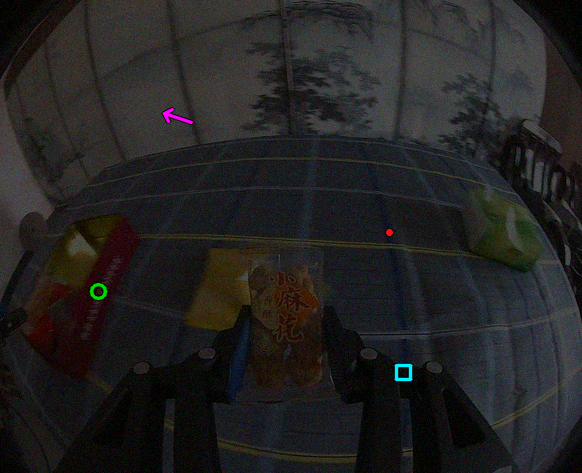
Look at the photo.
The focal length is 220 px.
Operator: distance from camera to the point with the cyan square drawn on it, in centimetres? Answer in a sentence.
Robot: Its depth is about 6.6 centimeters.
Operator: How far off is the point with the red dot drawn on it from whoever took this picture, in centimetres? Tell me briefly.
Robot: 25.9 centimeters.
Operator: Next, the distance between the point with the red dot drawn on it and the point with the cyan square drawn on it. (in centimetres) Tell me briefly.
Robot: About 22.1 centimeters apart.
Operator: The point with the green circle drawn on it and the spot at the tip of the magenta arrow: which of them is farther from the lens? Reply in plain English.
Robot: Farther: the spot at the tip of the magenta arrow
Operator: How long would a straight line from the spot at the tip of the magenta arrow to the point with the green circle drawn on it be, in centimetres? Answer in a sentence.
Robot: They're about 104.3 centimeters apart.
